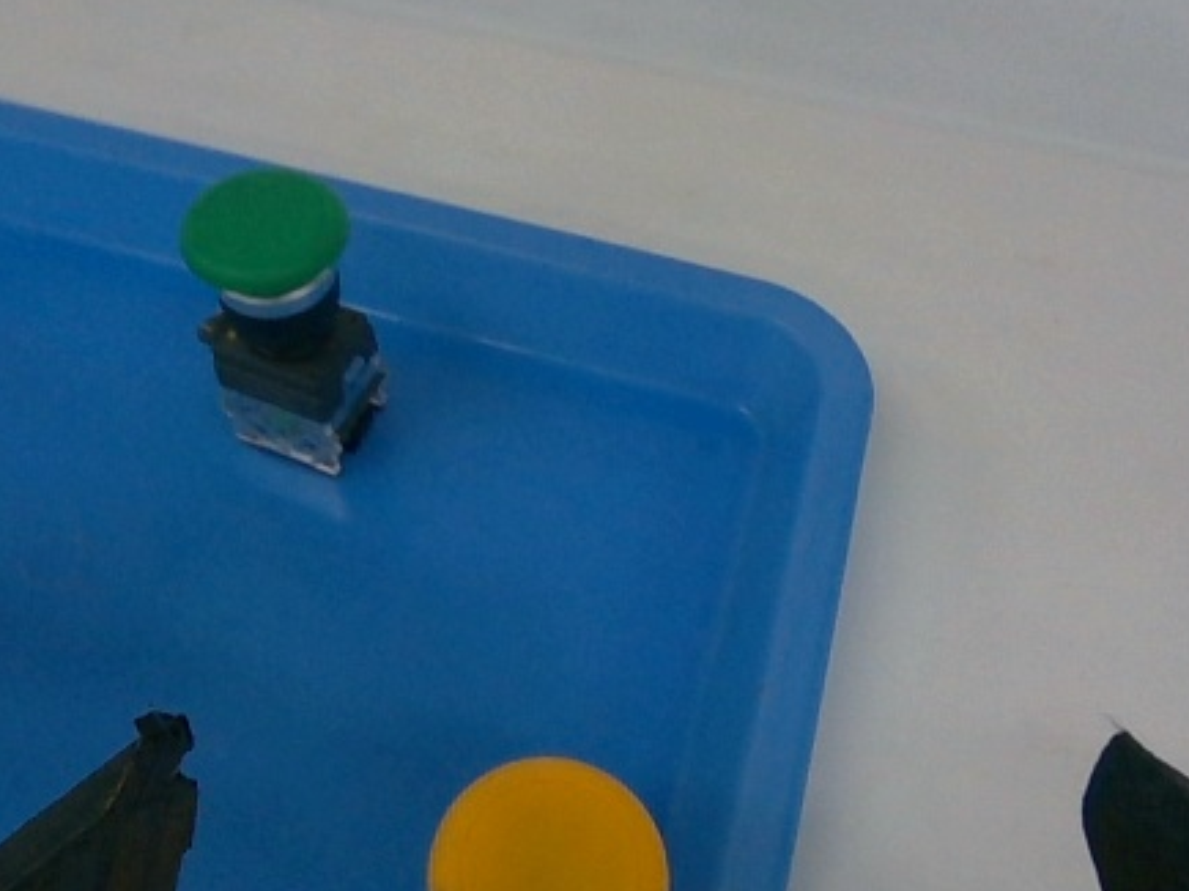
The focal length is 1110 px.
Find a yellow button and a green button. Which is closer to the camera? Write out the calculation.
Yellow button: at (549, 856), depth: about 17.6 cm
Green button: at (261, 231), depth: about 24.7 cm
Comparison: 17.6 < 24.7
Closer to the camera: yellow button
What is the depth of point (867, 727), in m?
0.270
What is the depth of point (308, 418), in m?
0.280
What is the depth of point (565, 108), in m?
0.402
